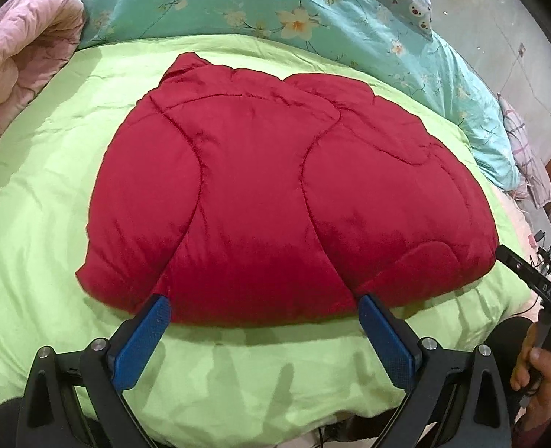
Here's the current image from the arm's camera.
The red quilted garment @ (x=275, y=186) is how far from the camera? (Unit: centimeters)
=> approximately 12.3cm
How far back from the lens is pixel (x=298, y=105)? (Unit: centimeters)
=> approximately 17.5cm
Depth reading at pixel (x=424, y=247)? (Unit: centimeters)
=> approximately 14.0cm
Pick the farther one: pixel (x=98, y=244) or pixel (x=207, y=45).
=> pixel (x=207, y=45)
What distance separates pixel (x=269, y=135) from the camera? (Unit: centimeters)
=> approximately 14.0cm
